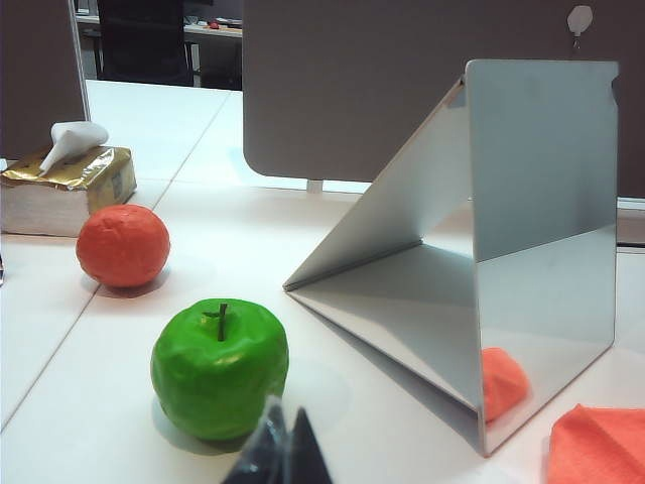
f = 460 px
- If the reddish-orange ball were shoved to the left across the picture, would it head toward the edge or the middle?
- The edge.
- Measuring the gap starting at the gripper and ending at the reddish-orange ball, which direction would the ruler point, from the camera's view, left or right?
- Left.
